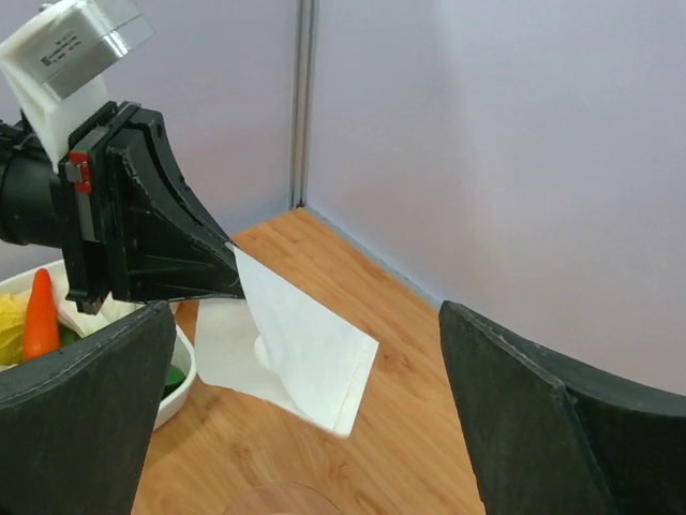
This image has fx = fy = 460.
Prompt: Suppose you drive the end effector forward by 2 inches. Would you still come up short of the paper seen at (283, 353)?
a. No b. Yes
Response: a

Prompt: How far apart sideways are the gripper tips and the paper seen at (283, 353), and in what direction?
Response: left by 0.3 inches

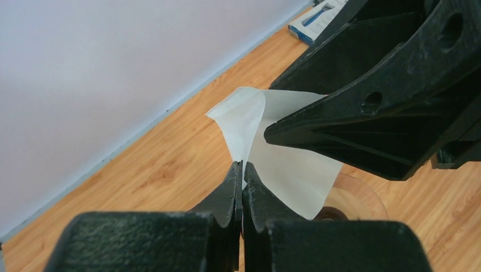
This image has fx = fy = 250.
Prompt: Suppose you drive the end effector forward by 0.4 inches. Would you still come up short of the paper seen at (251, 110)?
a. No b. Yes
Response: b

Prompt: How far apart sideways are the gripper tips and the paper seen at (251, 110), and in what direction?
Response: right by 0.2 inches

